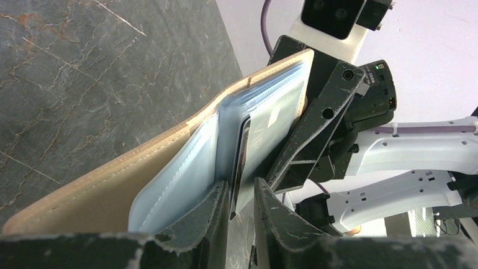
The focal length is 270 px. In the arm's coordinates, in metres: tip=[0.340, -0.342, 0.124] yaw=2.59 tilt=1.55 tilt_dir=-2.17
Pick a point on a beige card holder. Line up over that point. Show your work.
Beige card holder: at (87, 207)
Where the gripper would land: (239, 183)
Gap right in the image ≈ -0.071 m
Gap up in the image ≈ -0.041 m
Image right, in the arm's axes = (cos(yaw), sin(yaw)) = (cos(2.59), sin(2.59)) = (-0.852, 0.524)
Image up, in the arm's axes = (-sin(yaw), cos(yaw)) = (-0.524, -0.852)
Move = gap right × image right + gap up × image up = -0.071 × (-0.852, 0.524) + (-0.041) × (-0.524, -0.852) = (0.082, -0.002) m
Goal = tip + move = (0.340, -0.342) + (0.082, -0.002) = (0.422, -0.344) m
Distance to move = √(0.082² + (-0.002)²) = 0.082 m
Already lined up (within 0.02 m)? 0.082 ≥ 0.02, so no
